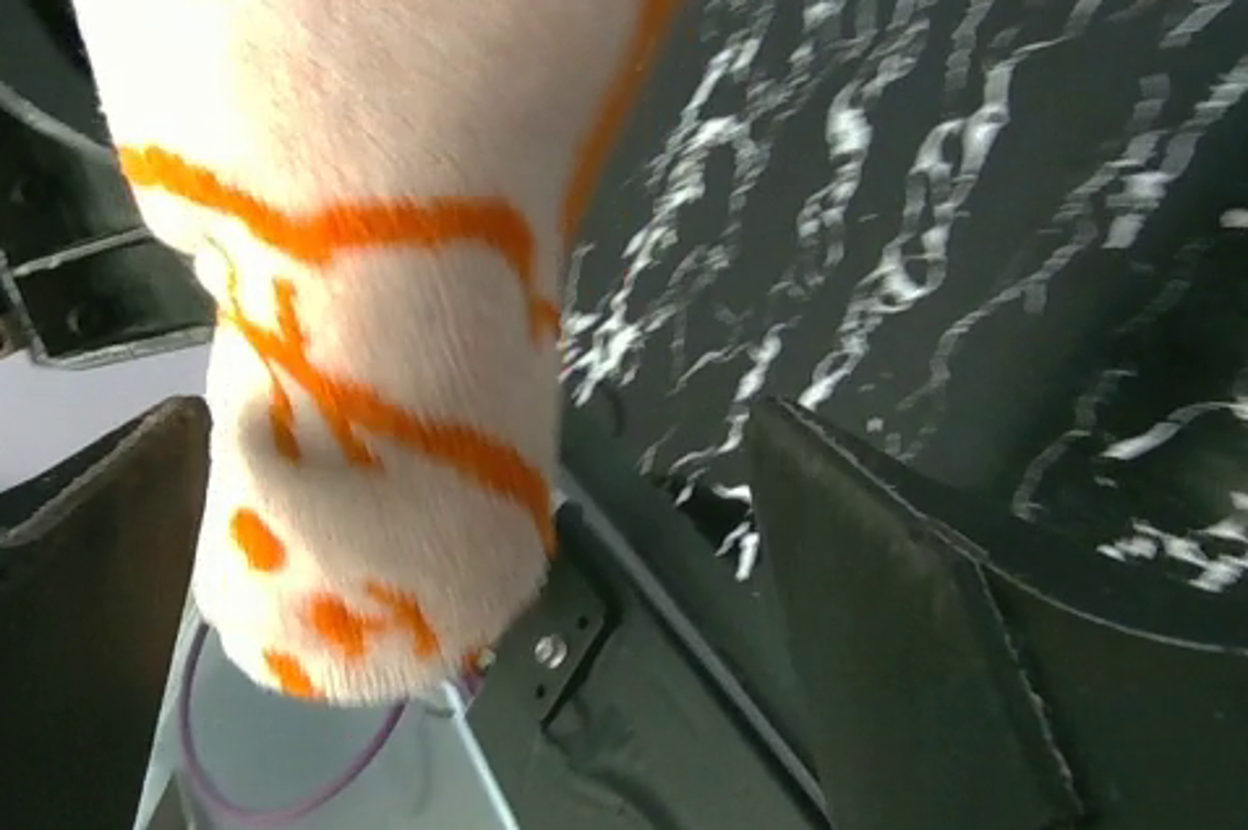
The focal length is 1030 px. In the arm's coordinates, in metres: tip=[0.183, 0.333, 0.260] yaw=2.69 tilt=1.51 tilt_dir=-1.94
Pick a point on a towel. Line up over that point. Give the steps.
Towel: pixel (369, 19)
Spot straight below the gripper: (476, 423)
Error right in the image ≈ 0.038 m (as if seen from straight overhead; perspective puts the point's pixel left of the landing spot)
Error up in the image ≈ 0.023 m
Image right, in the arm's axes = (cos(yaw), sin(yaw)) = (cos(2.69), sin(2.69)) = (-0.900, 0.436)
Image up, in the arm's axes = (-sin(yaw), cos(yaw)) = (-0.436, -0.900)
Move = error right * image right + error up * image up = 0.038 * (-0.900, 0.436) + 0.023 * (-0.436, -0.900) = (-0.044, -0.004) m
Target = tip + move = (0.183, 0.333) + (-0.044, -0.004) = (0.139, 0.329) m
Distance to move = sqrt((-0.044)^2 + (-0.004)^2) = 0.044 m
Lined up to begin with (within 0.02 m)? 0.044 >= 0.02, so no
